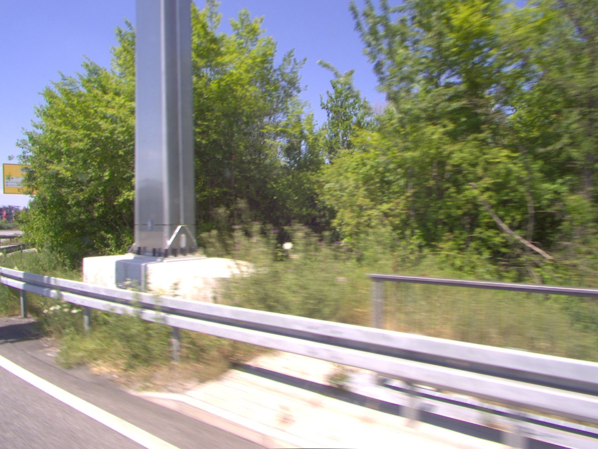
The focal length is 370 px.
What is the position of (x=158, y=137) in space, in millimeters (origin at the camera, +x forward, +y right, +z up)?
(7524, -2835, 1675)

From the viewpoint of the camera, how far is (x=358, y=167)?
1115cm

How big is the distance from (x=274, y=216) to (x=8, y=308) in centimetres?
796

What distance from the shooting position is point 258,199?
1198 centimetres

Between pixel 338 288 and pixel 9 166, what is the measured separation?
54.2 metres

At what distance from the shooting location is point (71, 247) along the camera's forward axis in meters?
12.3

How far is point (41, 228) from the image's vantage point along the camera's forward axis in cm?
1257

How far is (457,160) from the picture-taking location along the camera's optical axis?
25.0 feet

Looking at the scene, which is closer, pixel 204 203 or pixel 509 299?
pixel 509 299

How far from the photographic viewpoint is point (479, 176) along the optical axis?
27.4ft

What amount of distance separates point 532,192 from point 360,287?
456 centimetres

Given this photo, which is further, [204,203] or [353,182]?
[204,203]

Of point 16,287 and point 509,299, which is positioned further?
point 16,287

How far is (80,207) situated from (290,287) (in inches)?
402

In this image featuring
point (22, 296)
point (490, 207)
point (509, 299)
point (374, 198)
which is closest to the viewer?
point (509, 299)

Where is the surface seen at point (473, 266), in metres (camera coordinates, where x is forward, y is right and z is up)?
(7.41, 3.58, -0.83)

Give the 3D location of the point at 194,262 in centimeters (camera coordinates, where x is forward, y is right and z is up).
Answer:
(707, -200, -71)

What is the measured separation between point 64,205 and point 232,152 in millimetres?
6115

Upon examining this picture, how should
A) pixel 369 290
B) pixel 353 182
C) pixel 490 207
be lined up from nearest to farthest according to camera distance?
pixel 369 290 → pixel 490 207 → pixel 353 182

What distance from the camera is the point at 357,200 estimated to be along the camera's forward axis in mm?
8969

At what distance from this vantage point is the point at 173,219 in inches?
296

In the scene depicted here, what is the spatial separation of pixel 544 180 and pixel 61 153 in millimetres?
13613

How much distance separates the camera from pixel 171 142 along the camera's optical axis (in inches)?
295
